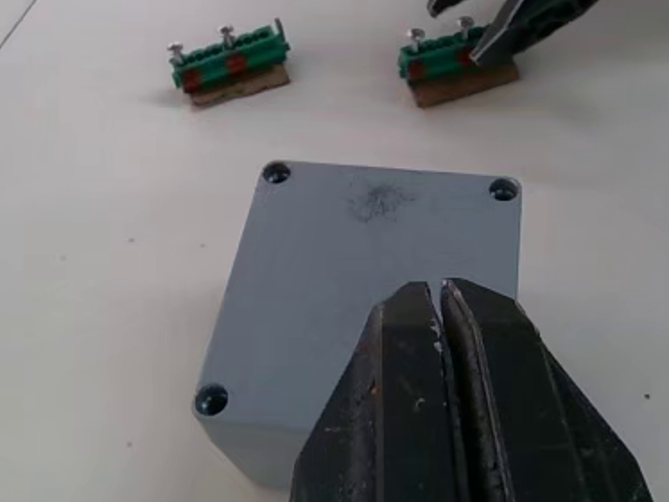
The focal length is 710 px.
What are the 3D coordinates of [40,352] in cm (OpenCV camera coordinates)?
(-9.6, 3.3, 23.4)

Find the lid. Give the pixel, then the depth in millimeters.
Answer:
[372,284], 170 millimeters

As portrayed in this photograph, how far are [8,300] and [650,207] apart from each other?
0.22 m

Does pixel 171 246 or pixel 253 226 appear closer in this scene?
pixel 253 226

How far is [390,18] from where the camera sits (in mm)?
302

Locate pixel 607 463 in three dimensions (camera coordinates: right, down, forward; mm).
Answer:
(25, 19, 63)

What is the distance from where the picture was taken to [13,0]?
340 millimetres

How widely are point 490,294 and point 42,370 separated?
18.8 centimetres

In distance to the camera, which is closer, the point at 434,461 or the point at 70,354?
the point at 434,461

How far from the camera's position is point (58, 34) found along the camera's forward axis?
1.055 feet

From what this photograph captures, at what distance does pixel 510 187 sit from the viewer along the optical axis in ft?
0.59

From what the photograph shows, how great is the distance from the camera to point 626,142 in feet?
0.83

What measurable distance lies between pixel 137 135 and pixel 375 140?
0.311 feet

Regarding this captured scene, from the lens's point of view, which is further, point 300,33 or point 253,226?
point 300,33

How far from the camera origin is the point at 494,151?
0.26 metres

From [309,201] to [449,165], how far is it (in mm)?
89

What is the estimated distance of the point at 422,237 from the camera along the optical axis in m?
0.17

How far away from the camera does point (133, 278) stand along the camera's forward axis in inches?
9.70
